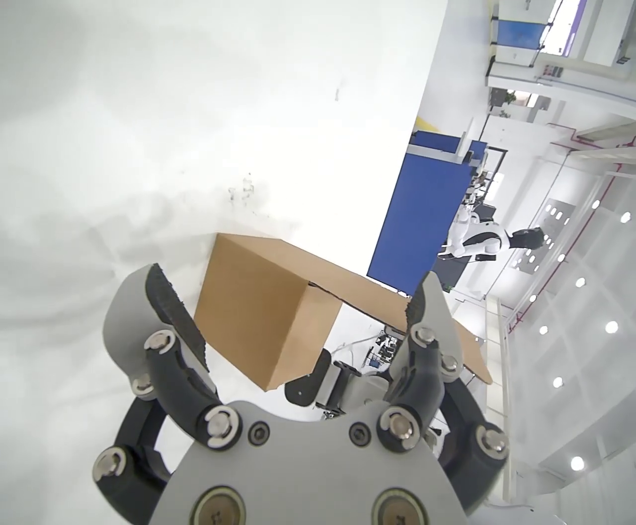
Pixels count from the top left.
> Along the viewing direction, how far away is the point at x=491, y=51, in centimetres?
About 413.9 centimetres from the camera.
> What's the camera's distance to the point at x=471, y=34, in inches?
113.3 inches, roughly.
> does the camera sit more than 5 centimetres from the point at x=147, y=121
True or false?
true
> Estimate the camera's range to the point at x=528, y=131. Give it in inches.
Around 192.9 inches.
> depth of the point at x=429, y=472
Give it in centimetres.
Estimated at 5.2 centimetres.
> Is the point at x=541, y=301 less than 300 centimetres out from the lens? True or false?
false
